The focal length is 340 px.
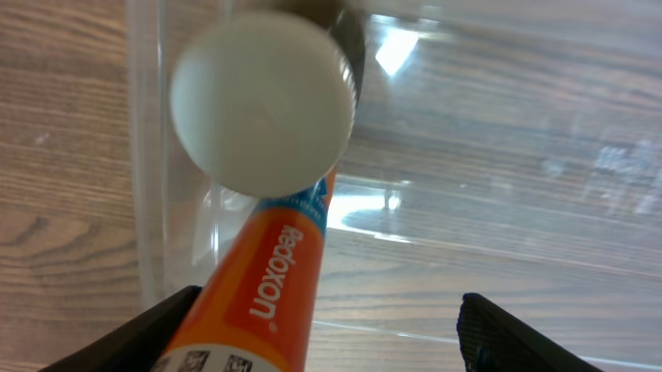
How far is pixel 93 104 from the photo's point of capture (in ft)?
0.541

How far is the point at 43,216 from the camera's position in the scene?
18.9 cm

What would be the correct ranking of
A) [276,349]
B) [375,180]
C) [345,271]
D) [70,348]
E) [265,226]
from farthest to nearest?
[70,348] > [345,271] > [375,180] > [265,226] > [276,349]

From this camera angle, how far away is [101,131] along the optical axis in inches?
6.70

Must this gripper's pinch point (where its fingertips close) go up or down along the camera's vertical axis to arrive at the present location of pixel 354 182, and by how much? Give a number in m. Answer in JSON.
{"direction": "up", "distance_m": 0.036}

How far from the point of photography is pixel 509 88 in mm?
159

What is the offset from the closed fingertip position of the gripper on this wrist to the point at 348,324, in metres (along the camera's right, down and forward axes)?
(0.011, 0.056, 0.122)

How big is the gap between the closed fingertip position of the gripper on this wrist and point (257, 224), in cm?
3.1

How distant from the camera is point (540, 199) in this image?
0.595ft

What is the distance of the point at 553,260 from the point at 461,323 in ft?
0.454

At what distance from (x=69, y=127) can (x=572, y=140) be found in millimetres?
256

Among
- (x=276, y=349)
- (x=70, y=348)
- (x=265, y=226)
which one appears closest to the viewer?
(x=276, y=349)

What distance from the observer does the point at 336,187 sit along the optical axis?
0.180 meters

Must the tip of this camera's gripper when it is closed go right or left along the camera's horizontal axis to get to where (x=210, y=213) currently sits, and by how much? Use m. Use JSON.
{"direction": "left", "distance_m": 0.067}

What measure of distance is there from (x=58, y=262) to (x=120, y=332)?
0.610 ft

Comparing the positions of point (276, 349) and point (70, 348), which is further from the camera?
point (70, 348)

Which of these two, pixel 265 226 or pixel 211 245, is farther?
pixel 211 245

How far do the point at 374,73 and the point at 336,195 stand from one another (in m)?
0.065

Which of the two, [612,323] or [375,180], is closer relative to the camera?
[375,180]

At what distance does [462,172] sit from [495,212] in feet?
0.105

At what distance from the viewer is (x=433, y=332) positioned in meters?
0.218

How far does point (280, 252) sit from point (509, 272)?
16.5 centimetres

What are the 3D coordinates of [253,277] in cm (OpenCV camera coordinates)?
(-1.9, 2.2, 8.0)

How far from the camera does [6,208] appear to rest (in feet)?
0.616

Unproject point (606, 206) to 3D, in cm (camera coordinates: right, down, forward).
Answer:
(15.0, 1.0, 18.2)

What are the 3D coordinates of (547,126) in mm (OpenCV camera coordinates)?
(107, -30, 166)

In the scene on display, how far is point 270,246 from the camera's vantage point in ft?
0.299
